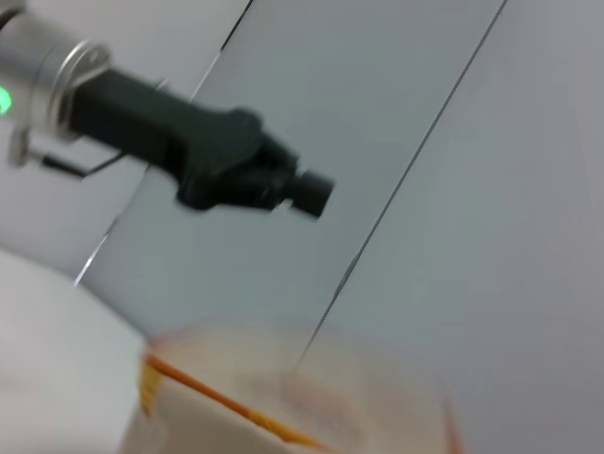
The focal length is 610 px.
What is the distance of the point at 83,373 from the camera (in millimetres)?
576

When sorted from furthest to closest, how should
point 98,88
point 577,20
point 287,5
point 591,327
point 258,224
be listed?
1. point 287,5
2. point 258,224
3. point 577,20
4. point 591,327
5. point 98,88

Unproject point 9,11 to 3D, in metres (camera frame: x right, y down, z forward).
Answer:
(-0.152, -0.112, 0.324)

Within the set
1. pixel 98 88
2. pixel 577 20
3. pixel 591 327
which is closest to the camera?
pixel 98 88

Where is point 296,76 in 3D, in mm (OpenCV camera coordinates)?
(-7, -207, 838)

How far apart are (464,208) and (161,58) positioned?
1.625 ft

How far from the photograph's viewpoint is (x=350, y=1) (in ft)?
2.751

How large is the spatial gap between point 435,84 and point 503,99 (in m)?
0.087

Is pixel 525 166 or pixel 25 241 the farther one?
pixel 25 241

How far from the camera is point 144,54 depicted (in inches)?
33.87

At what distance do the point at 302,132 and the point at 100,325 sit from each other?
34.7 cm

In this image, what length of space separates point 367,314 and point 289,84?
35.8 centimetres

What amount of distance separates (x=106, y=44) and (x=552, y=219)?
1.947 feet

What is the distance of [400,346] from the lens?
2.018ft

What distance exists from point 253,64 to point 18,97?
0.602 meters

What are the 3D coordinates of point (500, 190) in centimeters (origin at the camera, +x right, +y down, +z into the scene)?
(20.4, -3.8, 62.4)

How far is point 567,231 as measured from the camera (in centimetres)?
57.7

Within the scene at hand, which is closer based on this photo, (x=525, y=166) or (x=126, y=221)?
(x=525, y=166)

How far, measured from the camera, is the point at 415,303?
24.56 inches

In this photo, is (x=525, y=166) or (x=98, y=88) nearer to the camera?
(x=98, y=88)

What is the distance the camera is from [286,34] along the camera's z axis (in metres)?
0.880

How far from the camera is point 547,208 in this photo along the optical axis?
1.949 ft

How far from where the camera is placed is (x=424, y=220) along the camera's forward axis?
2.149 ft
